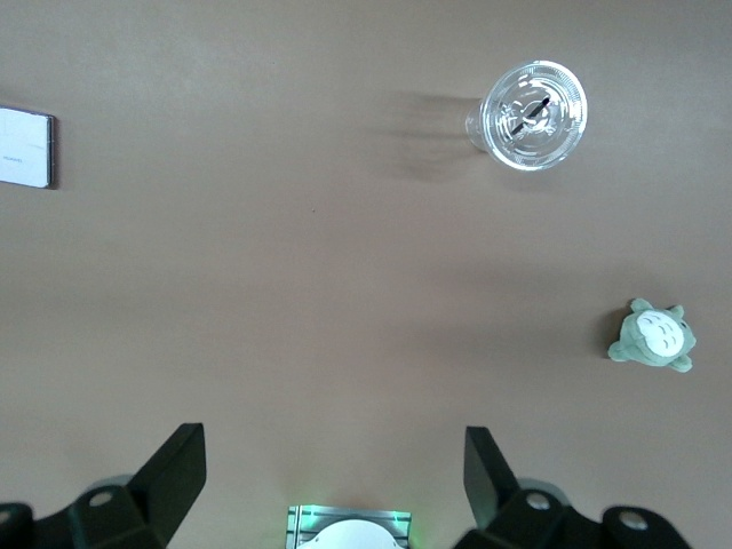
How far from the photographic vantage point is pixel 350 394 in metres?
0.64

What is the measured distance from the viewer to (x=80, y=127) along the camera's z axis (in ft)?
1.73

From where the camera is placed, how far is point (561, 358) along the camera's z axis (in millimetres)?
642

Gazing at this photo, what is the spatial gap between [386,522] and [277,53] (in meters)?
0.70

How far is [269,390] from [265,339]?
3.18 inches

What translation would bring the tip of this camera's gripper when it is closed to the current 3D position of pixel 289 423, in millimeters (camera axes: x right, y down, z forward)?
(-106, 159, 490)

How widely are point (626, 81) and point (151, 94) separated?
1.890 ft

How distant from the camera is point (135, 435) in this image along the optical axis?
0.65 m

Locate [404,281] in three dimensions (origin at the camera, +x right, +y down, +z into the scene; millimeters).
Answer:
(48, 8, 599)

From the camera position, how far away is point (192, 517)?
697 mm

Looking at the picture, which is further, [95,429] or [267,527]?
[267,527]

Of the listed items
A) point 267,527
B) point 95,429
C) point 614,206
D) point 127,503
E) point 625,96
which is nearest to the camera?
point 127,503

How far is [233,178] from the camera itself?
0.55 meters

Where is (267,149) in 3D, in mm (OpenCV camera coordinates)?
(-125, -157, 544)

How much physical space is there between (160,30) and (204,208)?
0.21 m

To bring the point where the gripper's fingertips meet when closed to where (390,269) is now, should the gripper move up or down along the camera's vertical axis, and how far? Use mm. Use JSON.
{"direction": "up", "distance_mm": 69}

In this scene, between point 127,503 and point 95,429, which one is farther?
point 95,429

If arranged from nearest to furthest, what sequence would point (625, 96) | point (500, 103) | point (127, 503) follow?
point (127, 503) < point (500, 103) < point (625, 96)

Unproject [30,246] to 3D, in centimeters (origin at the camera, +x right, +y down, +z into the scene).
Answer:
(-43.7, -3.9, 56.6)

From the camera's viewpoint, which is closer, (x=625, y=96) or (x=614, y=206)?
(x=625, y=96)

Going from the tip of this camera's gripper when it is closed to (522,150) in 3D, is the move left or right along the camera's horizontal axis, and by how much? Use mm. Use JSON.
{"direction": "right", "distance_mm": 157}

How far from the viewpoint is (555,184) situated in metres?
0.57

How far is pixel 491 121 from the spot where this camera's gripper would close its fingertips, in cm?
34.3

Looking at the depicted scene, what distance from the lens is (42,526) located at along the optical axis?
104 millimetres

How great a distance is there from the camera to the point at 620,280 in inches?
24.10

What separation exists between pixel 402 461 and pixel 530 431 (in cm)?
20.2

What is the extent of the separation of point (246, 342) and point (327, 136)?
298mm
